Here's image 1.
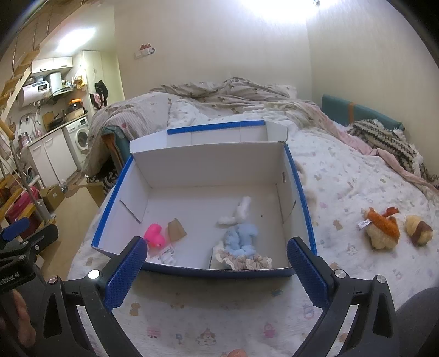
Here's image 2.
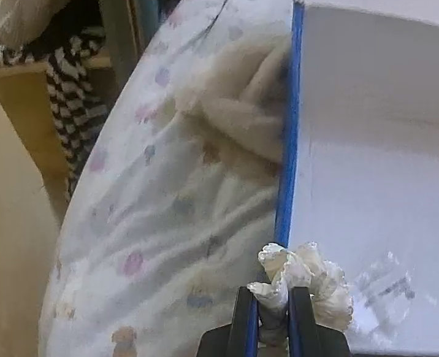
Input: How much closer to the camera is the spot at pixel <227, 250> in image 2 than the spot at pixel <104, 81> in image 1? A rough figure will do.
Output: 2.04 meters
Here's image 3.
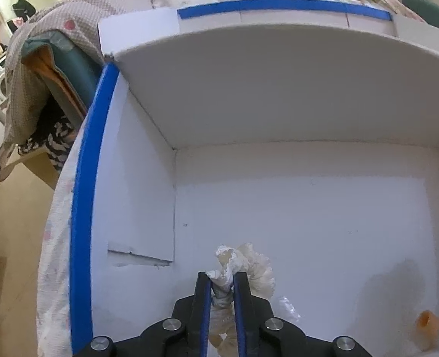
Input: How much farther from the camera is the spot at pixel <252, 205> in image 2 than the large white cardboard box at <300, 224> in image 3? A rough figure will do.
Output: 0.15 meters
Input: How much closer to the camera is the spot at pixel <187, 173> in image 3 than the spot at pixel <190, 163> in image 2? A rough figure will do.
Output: 0.15 meters
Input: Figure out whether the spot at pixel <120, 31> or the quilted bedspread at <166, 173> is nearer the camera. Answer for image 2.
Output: the quilted bedspread at <166, 173>
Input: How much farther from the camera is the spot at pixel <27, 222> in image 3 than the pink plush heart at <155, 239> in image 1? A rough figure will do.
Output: 0.65 meters
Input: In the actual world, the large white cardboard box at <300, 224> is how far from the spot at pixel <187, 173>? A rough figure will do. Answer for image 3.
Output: approx. 0.11 meters
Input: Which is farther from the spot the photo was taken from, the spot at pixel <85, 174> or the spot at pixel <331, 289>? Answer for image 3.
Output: the spot at pixel <331, 289>
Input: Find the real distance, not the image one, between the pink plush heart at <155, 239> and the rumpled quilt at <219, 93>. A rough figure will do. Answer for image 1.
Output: approx. 1.45 meters
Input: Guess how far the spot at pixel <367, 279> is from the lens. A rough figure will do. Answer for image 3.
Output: approx. 0.15 meters
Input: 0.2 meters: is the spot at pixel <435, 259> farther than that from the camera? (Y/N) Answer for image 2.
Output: Y
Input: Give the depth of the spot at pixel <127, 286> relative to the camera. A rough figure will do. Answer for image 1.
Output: approx. 0.07 meters
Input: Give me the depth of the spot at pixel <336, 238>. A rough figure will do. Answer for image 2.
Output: approx. 0.29 meters
